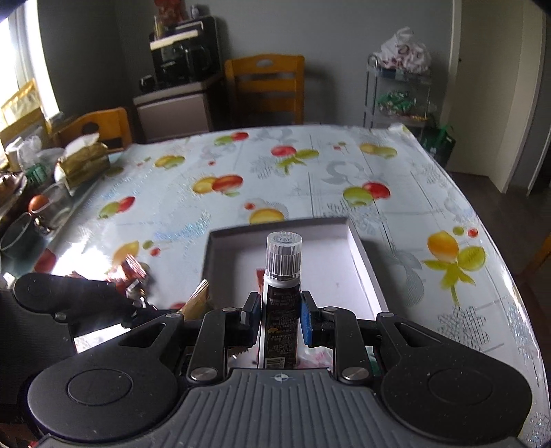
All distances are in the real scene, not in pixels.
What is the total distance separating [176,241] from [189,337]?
331mm

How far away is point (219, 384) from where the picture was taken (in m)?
0.051

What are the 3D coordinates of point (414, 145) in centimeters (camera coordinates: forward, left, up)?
(52.8, -31.7, 21.5)

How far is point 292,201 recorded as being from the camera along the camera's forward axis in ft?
1.421

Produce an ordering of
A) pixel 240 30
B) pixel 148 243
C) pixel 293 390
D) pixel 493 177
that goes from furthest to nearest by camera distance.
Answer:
1. pixel 493 177
2. pixel 240 30
3. pixel 148 243
4. pixel 293 390

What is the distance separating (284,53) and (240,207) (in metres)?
1.218

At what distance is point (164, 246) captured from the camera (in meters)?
0.379

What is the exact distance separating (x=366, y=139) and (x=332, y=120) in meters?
0.967

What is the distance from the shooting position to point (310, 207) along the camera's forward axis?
418 millimetres

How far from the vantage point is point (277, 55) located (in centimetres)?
111.7

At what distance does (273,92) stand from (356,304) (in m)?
1.330

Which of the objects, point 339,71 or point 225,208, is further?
point 339,71

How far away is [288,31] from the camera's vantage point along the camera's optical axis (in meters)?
1.070

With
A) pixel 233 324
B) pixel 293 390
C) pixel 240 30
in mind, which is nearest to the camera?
pixel 293 390

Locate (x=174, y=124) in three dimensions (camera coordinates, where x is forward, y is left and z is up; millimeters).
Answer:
(1127, 534, 556)

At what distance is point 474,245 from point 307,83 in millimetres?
1332

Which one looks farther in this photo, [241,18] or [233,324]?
[241,18]

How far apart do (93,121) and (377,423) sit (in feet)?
3.353

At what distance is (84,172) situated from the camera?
53.4 cm

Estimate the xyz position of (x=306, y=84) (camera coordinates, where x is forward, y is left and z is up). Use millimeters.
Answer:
(1295, -145, 868)

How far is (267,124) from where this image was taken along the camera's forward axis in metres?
1.379

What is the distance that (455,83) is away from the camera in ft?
3.954

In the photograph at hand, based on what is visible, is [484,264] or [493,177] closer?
[484,264]
